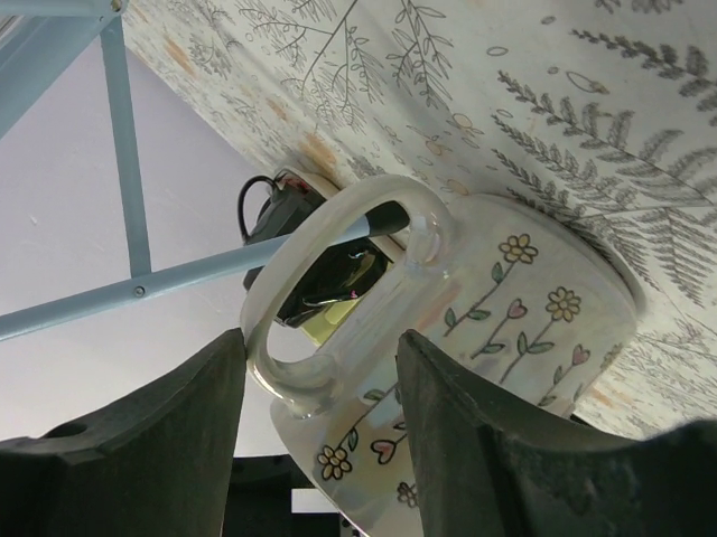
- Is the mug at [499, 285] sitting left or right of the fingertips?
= right
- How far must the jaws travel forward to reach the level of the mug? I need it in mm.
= 16
